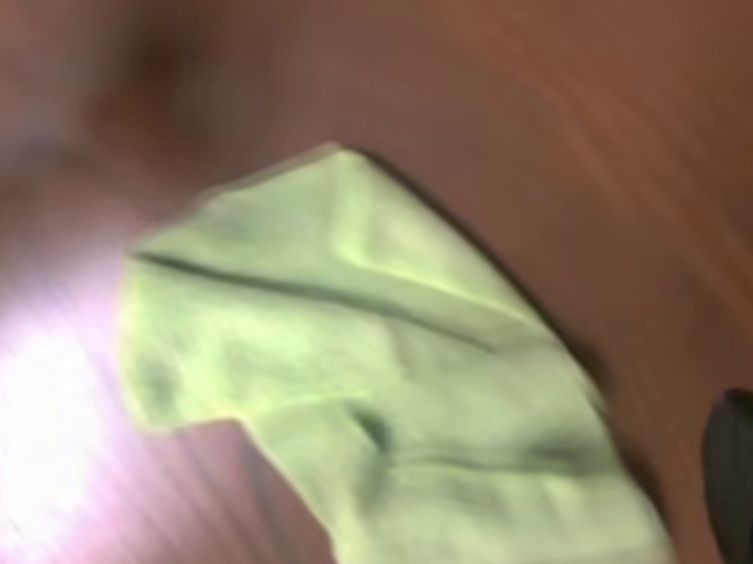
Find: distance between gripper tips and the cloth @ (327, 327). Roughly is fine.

My estimate: 28 centimetres.

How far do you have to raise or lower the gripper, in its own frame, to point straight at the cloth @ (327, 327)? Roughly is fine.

Go 15 centimetres down.

